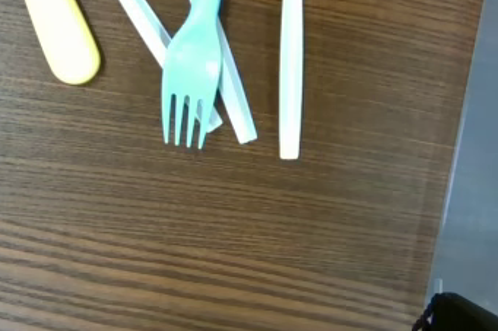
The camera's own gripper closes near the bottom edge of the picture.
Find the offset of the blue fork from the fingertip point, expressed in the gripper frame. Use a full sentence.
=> Expressed in the hand's own frame, the displacement to the blue fork is 0.2 inches left, 0.7 inches up and 5.3 inches forward.
